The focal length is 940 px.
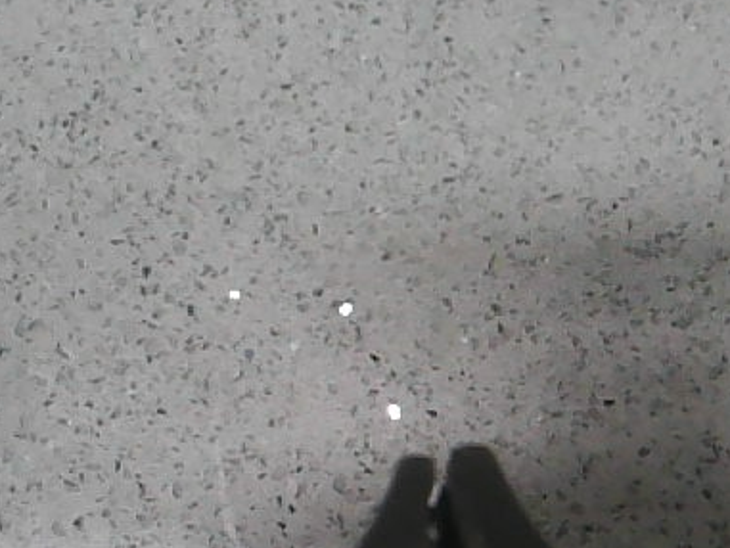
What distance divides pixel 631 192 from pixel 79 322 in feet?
0.47

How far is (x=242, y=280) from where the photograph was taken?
9.53 inches

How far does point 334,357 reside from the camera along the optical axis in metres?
0.24

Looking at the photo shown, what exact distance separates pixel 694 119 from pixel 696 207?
25 mm

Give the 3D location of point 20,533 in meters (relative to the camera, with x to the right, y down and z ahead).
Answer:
(-0.080, 0.061, 0.231)

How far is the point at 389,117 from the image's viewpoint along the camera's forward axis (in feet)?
0.82

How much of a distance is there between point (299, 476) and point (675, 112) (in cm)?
13.7

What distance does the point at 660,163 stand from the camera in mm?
246

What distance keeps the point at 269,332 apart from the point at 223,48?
0.253 ft

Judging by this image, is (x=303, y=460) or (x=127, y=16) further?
(x=127, y=16)

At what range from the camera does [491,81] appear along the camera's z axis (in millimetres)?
252

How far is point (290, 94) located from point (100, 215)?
57mm

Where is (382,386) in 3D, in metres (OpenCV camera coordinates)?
(0.004, 0.028, 0.236)

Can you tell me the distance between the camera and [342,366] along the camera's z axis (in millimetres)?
237

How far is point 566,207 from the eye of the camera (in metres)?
0.24

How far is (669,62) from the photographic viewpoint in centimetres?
25.2

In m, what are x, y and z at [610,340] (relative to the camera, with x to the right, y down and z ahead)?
(0.063, 0.017, 0.237)

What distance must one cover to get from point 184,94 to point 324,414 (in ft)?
0.30

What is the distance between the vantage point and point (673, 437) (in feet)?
0.76

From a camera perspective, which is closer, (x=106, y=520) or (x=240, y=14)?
(x=106, y=520)
